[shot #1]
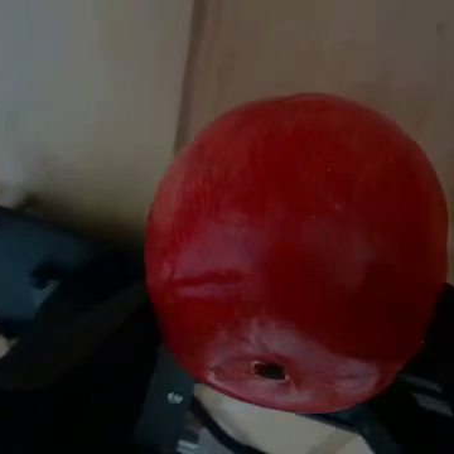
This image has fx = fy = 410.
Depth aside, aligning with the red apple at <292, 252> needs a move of 0.4 centimeters left and 2.5 centimeters up.
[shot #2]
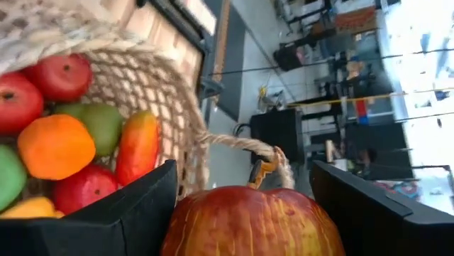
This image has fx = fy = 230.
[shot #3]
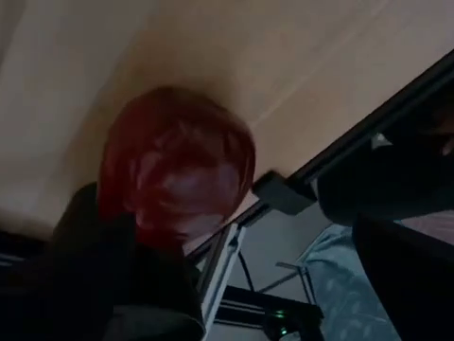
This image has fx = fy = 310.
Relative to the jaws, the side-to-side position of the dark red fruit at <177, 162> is 2.9 centimeters left.
